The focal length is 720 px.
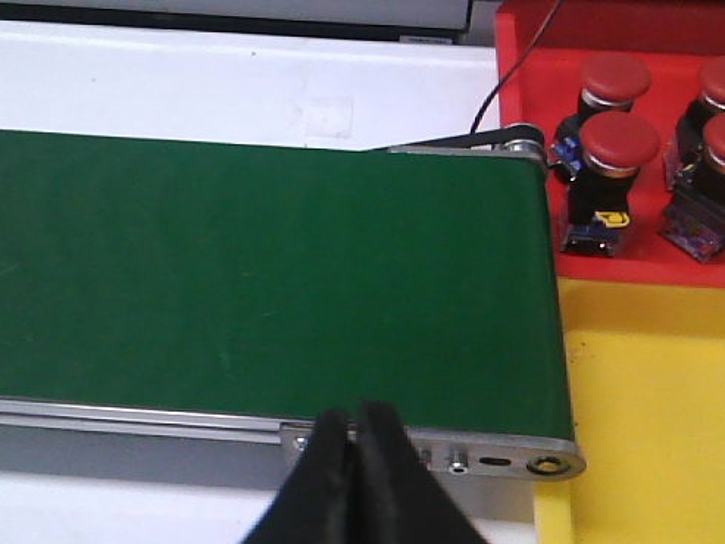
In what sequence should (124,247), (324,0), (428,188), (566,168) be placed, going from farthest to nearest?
(324,0), (566,168), (428,188), (124,247)

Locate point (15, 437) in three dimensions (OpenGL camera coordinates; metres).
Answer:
(-0.163, -0.078, -0.341)

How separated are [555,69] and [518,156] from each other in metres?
0.187

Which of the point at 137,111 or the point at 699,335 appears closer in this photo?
the point at 699,335

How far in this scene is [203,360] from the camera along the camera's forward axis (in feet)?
0.938

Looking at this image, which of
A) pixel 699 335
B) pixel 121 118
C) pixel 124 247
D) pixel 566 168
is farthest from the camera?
pixel 121 118

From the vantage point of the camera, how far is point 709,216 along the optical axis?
380 mm

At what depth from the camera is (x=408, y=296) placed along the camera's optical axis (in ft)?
1.006

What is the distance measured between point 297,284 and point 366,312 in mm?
33

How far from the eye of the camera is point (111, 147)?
35.8 cm

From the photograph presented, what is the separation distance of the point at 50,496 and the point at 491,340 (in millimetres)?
206

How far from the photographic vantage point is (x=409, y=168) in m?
0.352

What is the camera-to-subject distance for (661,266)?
36.3 centimetres

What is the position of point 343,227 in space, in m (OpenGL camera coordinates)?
(-0.009, 0.020, -0.329)

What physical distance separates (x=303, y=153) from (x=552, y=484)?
0.621 feet

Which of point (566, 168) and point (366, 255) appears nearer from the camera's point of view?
point (366, 255)

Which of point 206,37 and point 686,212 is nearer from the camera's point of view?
point 686,212

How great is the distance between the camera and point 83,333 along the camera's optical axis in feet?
0.962

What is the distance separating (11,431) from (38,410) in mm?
83

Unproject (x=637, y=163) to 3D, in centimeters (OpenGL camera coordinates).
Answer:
(13.0, 5.1, -34.7)

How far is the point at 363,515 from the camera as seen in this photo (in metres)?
0.090

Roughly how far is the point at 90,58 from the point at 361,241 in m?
0.311

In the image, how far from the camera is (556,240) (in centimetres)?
40.9
